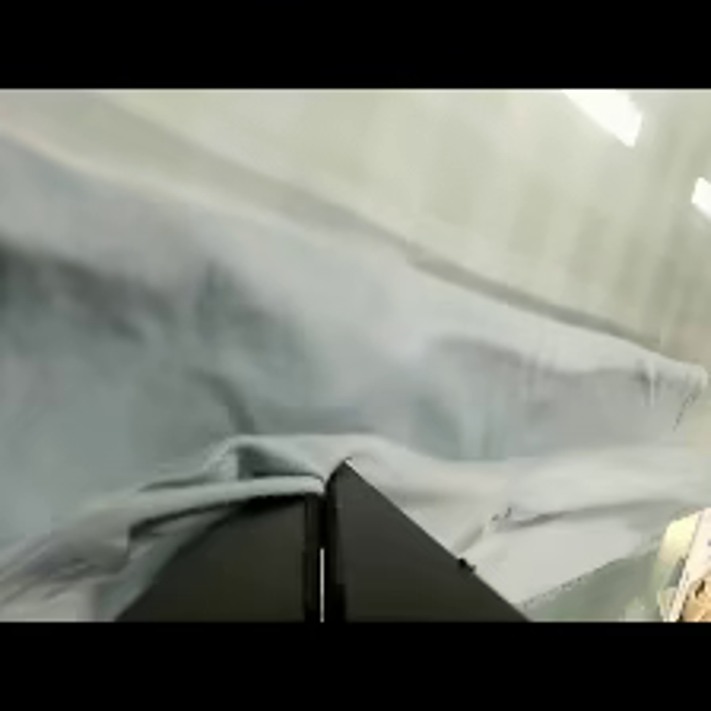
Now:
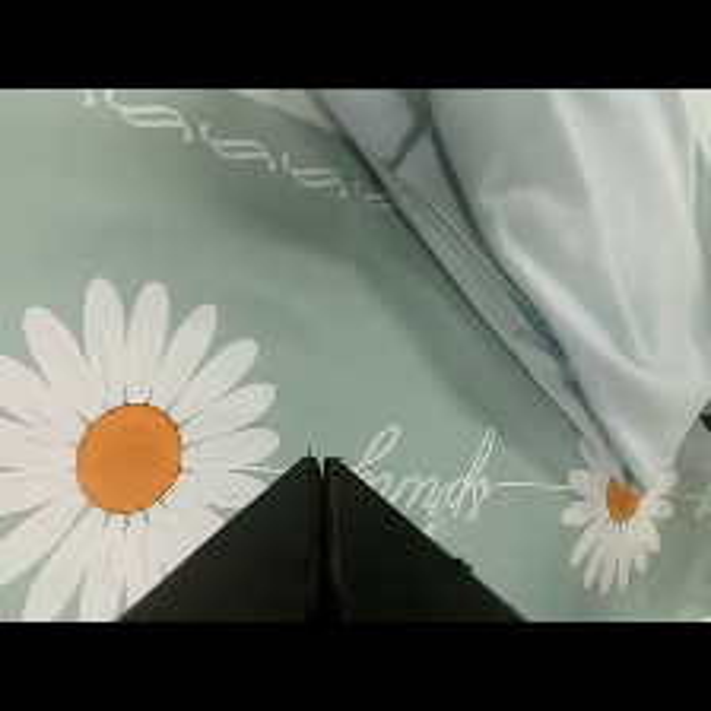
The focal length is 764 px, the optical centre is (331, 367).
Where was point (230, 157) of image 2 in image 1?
out of view
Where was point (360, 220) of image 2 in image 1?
out of view
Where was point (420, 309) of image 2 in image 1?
out of view
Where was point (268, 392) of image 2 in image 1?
out of view
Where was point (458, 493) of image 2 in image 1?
out of view
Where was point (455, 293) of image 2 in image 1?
out of view
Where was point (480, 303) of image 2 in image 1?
out of view
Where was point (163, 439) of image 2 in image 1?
out of view
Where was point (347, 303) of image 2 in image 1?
out of view
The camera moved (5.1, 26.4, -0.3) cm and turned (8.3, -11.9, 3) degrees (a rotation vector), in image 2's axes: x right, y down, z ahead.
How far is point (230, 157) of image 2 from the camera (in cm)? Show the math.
Same point in image 1: out of view, so can't triangulate
Depth by eye: about 27.0 cm
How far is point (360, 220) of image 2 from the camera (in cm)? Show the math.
Same point in image 1: out of view, so can't triangulate
Depth by eye: about 30.9 cm
